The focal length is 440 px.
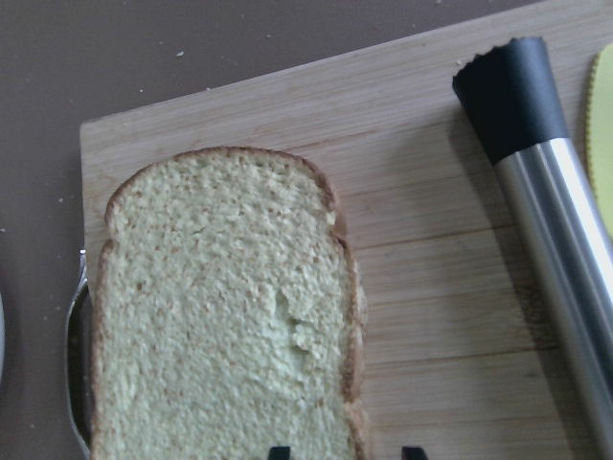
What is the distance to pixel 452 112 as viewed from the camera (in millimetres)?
178

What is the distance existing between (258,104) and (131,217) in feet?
0.243

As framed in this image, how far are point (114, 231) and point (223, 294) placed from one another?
5.7 centimetres

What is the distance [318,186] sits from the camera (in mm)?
170

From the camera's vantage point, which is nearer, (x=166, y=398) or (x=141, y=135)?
(x=166, y=398)

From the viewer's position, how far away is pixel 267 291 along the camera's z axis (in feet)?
0.557

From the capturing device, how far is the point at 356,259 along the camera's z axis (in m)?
0.181

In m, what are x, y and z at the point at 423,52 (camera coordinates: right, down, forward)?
(0.048, -0.073, 0.185)

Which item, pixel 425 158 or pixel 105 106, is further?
pixel 105 106

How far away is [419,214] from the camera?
0.579 ft

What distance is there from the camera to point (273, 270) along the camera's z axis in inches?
6.69

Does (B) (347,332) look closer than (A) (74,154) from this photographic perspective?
Yes

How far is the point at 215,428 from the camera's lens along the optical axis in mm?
167

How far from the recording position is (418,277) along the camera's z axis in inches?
6.84

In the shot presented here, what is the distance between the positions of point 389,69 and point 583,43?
0.074m

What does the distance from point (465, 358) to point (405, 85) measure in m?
0.112

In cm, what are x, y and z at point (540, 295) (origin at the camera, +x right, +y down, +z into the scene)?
(8.0, 2.3, 15.3)

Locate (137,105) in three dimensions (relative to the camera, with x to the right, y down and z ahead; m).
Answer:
(-0.091, -0.066, 0.237)

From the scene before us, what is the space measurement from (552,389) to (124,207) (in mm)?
181

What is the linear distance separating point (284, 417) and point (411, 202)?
0.095 meters

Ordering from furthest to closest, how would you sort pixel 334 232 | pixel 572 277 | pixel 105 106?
pixel 105 106 > pixel 334 232 > pixel 572 277

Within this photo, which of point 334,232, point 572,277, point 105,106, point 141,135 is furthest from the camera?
point 105,106

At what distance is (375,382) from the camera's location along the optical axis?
0.569 ft
